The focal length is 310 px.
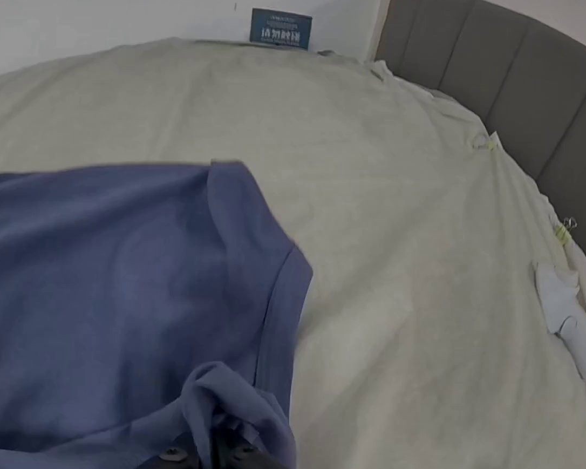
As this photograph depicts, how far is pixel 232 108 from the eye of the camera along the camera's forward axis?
339 mm

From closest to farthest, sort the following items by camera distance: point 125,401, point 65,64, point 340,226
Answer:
point 125,401 → point 340,226 → point 65,64

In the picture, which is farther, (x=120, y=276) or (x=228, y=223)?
(x=228, y=223)

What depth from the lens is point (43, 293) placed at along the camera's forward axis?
0.432 feet

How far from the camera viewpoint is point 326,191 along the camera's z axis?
0.811 ft

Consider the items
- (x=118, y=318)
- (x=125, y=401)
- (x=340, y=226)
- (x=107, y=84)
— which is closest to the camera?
(x=125, y=401)

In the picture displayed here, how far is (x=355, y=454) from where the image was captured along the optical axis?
0.391 ft

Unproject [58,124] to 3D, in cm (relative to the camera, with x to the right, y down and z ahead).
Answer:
(-25.2, -14.4, 27.0)

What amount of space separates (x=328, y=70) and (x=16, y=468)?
707 mm

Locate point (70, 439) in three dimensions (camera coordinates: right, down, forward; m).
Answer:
(-0.096, 0.089, 0.088)

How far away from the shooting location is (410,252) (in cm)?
21.9

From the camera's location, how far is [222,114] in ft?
1.055

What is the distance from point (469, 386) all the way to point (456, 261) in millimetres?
98

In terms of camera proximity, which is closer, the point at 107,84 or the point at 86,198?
the point at 86,198

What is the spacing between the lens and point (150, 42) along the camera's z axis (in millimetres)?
704

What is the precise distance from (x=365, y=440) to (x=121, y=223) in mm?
187

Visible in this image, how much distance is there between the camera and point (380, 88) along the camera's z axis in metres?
0.554

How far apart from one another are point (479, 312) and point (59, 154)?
376mm

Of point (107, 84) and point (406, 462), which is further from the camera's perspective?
point (107, 84)

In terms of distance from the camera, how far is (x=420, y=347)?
0.168 metres

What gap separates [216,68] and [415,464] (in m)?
0.560

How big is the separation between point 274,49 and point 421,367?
81.3cm

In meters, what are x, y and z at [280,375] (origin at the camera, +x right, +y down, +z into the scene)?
(-0.004, 0.065, 0.134)
